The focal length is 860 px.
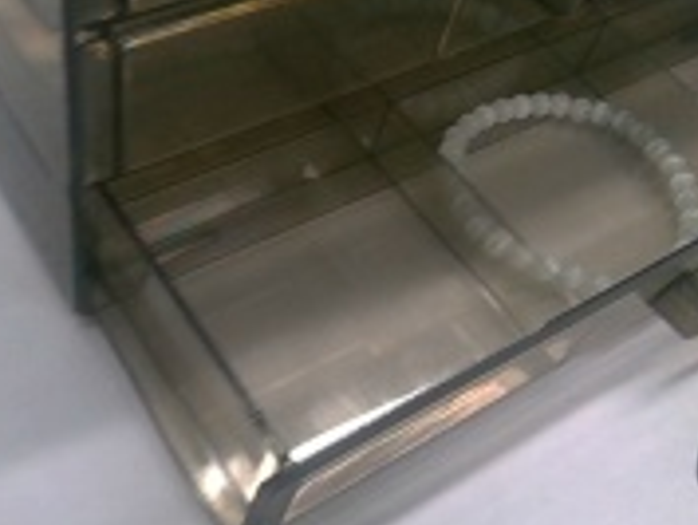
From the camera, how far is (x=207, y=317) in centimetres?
17.7

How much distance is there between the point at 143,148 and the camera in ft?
0.473

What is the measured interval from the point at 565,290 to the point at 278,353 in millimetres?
67

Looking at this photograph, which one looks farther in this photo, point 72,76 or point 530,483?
point 530,483

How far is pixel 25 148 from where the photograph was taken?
0.506ft

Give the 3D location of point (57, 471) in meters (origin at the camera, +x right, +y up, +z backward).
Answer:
(-0.054, -0.039, -0.151)

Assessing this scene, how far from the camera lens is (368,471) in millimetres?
156

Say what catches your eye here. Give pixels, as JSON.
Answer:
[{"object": "white bead bracelet", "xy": [569, 175]}]

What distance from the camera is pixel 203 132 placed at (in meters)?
0.152

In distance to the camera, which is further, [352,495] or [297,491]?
[352,495]

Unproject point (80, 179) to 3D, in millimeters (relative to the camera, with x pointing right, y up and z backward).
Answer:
(-45, 14, -140)

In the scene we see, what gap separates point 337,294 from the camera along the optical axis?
0.616 feet

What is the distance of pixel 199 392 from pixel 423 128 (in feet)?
0.340

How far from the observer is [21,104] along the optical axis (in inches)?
5.71

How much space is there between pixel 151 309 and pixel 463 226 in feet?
0.276

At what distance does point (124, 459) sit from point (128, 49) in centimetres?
7.6

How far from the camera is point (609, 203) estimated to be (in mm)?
222

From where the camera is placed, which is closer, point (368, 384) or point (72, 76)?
point (72, 76)
